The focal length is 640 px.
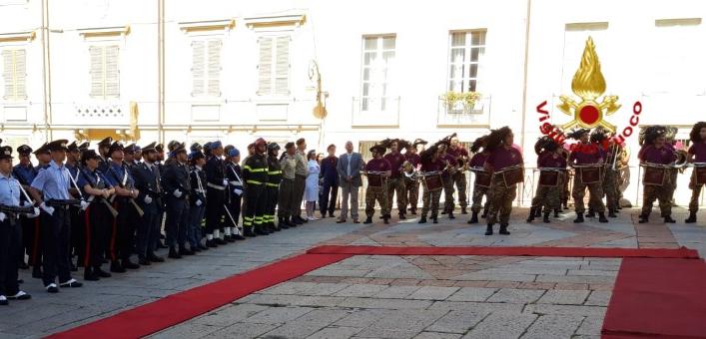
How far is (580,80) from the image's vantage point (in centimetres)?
1481

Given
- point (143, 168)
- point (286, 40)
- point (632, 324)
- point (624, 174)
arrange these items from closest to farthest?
point (632, 324)
point (143, 168)
point (624, 174)
point (286, 40)

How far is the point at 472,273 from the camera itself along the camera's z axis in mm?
8203

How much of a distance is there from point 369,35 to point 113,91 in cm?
960

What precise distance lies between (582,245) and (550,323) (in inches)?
173

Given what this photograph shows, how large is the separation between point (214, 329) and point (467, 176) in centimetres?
1230

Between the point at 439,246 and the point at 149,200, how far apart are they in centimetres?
461

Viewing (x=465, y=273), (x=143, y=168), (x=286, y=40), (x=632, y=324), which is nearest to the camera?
(x=632, y=324)

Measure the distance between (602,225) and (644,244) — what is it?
7.51 ft

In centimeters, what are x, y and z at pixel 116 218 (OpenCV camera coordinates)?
(-341, 71, 918)

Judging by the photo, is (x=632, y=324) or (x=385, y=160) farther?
(x=385, y=160)

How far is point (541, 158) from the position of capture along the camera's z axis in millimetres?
12422

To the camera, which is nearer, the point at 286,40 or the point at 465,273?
the point at 465,273

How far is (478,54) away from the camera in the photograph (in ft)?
60.4

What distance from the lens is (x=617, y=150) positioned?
43.8 ft

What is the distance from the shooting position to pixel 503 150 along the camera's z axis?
11086 millimetres

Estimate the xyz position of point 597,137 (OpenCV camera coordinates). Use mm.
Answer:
(4917, -652, 12805)

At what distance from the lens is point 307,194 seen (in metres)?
15.2

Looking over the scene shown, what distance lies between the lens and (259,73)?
814 inches

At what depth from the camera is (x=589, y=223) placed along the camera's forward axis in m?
12.2

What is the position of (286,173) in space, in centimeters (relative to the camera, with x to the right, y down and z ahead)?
(-142, 10, 1351)

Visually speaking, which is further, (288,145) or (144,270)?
(288,145)

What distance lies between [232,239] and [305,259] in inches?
105
